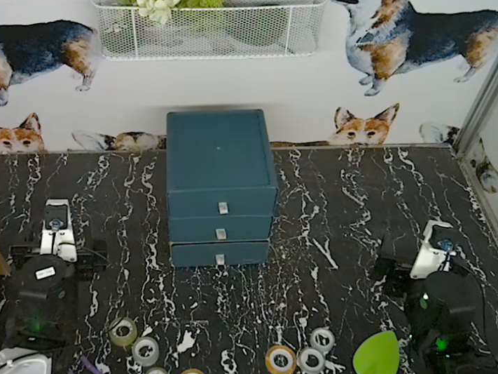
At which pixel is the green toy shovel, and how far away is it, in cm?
(376, 362), 91.4 cm
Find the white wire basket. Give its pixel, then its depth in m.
(265, 13), 0.862 m
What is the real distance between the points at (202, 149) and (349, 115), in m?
0.463
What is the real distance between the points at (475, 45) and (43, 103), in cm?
92.1
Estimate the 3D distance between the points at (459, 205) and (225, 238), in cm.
55.8
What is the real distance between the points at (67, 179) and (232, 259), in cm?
44.0
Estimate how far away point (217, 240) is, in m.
0.956
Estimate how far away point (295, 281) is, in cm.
101.9
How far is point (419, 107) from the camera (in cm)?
120.1
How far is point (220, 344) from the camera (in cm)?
93.7
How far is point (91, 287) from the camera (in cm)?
101.0
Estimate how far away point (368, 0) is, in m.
1.004
